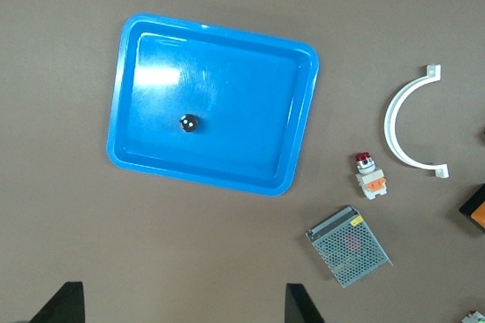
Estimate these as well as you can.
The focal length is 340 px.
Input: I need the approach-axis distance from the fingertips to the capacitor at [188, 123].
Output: 41.6 cm
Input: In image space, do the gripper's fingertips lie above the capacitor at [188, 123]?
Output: no
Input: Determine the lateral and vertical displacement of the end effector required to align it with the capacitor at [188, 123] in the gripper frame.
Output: left: 1.9 cm and up: 10.8 cm
